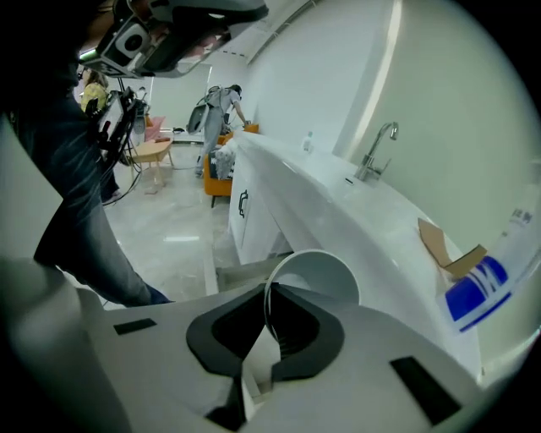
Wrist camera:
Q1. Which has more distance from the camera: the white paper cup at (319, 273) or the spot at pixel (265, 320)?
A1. the white paper cup at (319, 273)

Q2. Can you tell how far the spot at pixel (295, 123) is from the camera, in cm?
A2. about 95.3 cm

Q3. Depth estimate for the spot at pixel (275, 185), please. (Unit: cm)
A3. about 23.1 cm

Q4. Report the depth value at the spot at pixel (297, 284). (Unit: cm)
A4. about 12.6 cm

